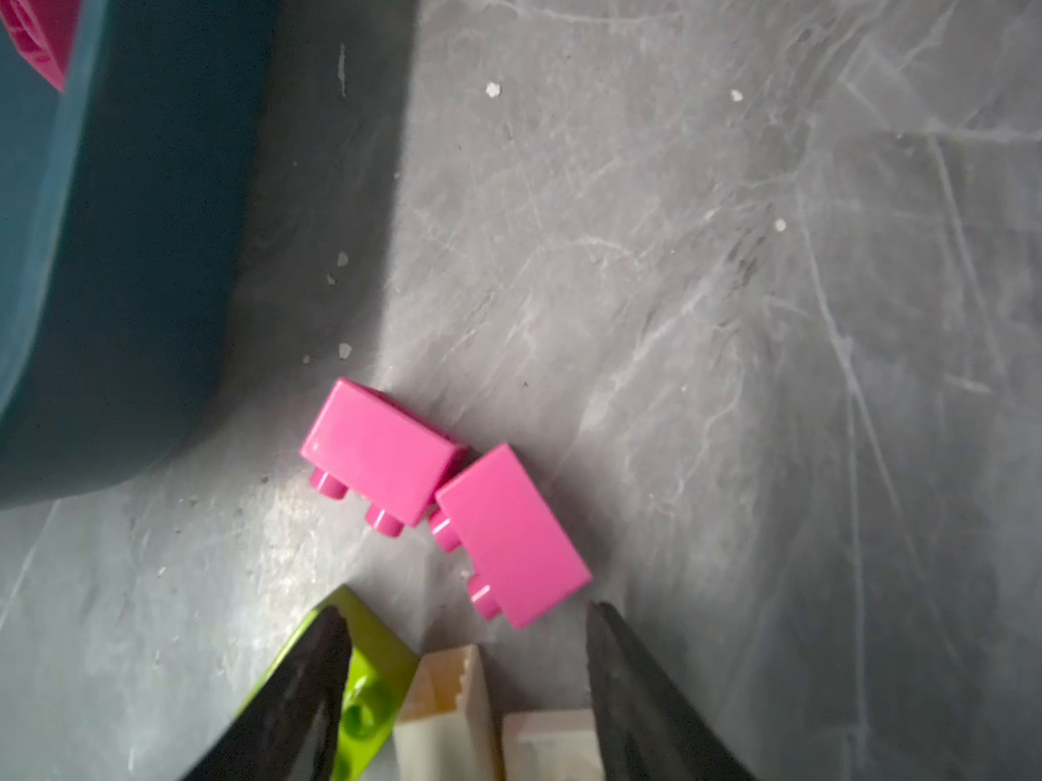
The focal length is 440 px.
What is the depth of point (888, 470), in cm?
11.5
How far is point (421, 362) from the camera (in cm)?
13.2
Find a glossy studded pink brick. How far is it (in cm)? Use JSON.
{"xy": [492, 516], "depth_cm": 9.8}
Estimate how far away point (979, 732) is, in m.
0.106
